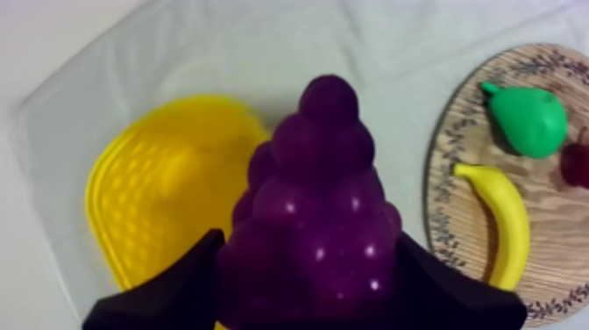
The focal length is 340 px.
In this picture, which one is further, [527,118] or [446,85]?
[446,85]

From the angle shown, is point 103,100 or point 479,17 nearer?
point 479,17

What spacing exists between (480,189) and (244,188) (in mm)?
247

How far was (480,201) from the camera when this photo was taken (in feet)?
1.037

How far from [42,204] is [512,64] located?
0.666 metres

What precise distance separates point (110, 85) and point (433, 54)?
393 mm

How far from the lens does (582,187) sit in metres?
0.290

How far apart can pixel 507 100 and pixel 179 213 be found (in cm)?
36.9

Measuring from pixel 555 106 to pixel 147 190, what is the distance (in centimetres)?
42.8

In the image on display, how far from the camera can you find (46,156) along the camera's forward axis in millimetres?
418

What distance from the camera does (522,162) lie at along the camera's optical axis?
306 mm

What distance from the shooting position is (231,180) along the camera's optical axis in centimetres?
36.3

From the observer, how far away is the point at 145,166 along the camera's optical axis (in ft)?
1.103

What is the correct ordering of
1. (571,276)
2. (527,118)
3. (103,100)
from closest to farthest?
(527,118)
(571,276)
(103,100)

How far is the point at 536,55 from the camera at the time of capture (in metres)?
0.286

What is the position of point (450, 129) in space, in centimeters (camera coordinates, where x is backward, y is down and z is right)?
(-31.2, -3.8, 15.5)

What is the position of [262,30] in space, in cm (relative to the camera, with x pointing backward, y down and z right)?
(-35.1, -15.1, -3.5)

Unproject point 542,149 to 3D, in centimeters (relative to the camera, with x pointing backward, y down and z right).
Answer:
(-25.6, -1.7, 23.3)

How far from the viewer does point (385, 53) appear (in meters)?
0.329

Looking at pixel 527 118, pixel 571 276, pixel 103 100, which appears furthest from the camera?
pixel 103 100

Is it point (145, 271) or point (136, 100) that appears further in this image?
point (136, 100)

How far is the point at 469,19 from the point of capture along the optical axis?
1.011ft

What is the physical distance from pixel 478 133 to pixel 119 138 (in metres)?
0.340
